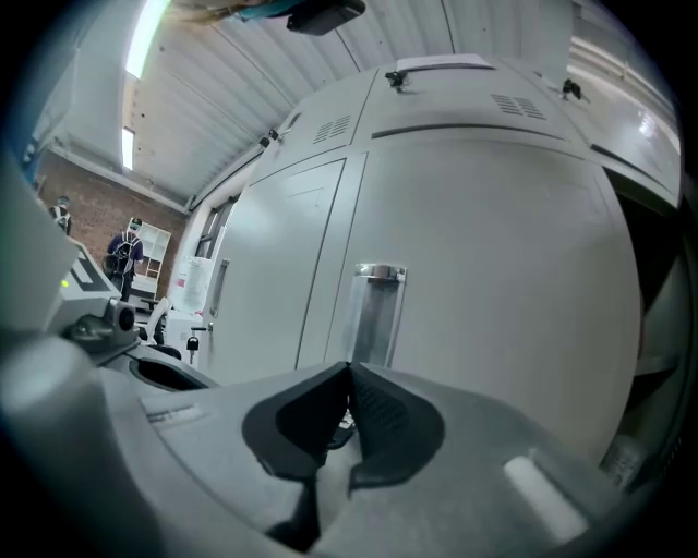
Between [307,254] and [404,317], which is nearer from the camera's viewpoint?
[404,317]

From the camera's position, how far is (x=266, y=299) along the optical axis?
18.7 centimetres

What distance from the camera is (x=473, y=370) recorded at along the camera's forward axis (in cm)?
8.5

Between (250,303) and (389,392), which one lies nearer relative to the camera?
(389,392)

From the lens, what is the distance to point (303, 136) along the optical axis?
0.876 feet

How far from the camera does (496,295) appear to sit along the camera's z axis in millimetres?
89

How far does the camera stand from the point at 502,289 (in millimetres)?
89

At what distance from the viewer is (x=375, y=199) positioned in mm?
151

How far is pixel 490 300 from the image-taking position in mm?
91

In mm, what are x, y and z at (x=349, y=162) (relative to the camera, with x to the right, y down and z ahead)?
(-1, -145, 182)

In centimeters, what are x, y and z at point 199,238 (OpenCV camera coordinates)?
(-327.3, -88.4, 277.7)

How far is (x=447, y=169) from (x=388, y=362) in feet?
0.577

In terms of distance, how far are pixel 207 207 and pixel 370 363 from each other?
4.454 meters

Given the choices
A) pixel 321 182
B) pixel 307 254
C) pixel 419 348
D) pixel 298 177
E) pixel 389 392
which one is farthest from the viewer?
pixel 298 177

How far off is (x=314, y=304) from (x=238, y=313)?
144 mm

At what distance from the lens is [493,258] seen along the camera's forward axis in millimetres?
95

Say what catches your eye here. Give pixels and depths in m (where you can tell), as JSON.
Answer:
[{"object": "distant person", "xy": [132, 254]}, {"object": "steel handle", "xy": [377, 311], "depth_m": 0.125}, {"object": "locker door", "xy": [481, 294], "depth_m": 0.094}]

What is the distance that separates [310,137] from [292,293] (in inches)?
11.68
